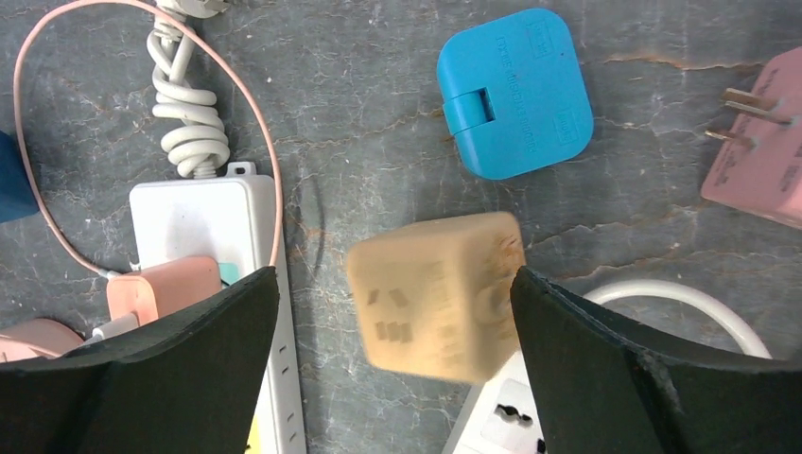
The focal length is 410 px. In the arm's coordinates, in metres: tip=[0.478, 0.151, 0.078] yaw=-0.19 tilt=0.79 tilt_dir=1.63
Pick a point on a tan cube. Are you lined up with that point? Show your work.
Tan cube: at (432, 270)
Spot straight below the gripper: (395, 273)
Error right in the picture ≈ 0.015 m
Error up in the picture ≈ 0.003 m
Picture right, in the arm's axes = (cos(yaw), sin(yaw)) = (cos(-0.19), sin(-0.19)) = (0.982, -0.189)
Picture up, in the arm's axes = (-sin(yaw), cos(yaw)) = (0.189, 0.982)
Move = error right × picture right + error up × picture up = 0.015 × (0.982, -0.189) + 0.003 × (0.189, 0.982) = (0.015, 0.000) m
New position = tip + move = (0.478, 0.151) + (0.015, 0.000) = (0.493, 0.151) m
Distance to move = √(0.015² + 0.000²) = 0.015 m
Lined up (within 0.02 m)? 0.015 < 0.02, so yes
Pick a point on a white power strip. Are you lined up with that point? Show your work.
White power strip: at (199, 217)
Spot straight below the gripper: (395, 273)
Error right in the picture ≈ -0.115 m
Error up in the picture ≈ 0.015 m
Picture right, in the arm's axes = (cos(yaw), sin(yaw)) = (cos(-0.19), sin(-0.19)) = (0.982, -0.189)
Picture up, in the arm's axes = (-sin(yaw), cos(yaw)) = (0.189, 0.982)
Move = error right × picture right + error up × picture up = -0.115 × (0.982, -0.189) + 0.015 × (0.189, 0.982) = (-0.110, 0.036) m
New position = tip + move = (0.478, 0.151) + (-0.110, 0.036) = (0.368, 0.187) m
Distance to move = √((-0.110)² + 0.036²) = 0.116 m
Lined up (within 0.02 m)? 0.116 ≥ 0.02, so no
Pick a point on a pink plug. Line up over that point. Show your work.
Pink plug: at (753, 177)
Spot straight below the gripper: (395, 273)
Error right in the picture ≈ 0.124 m
Error up in the picture ≈ 0.035 m
Picture right, in the arm's axes = (cos(yaw), sin(yaw)) = (cos(-0.19), sin(-0.19)) = (0.982, -0.189)
Picture up, in the arm's axes = (-sin(yaw), cos(yaw)) = (0.189, 0.982)
Move = error right × picture right + error up × picture up = 0.124 × (0.982, -0.189) + 0.035 × (0.189, 0.982) = (0.128, 0.011) m
New position = tip + move = (0.478, 0.151) + (0.128, 0.011) = (0.606, 0.162) m
Distance to move = √(0.128² + 0.011²) = 0.128 m
Lined up to begin with (within 0.02 m)? 0.128 ≥ 0.02, so no
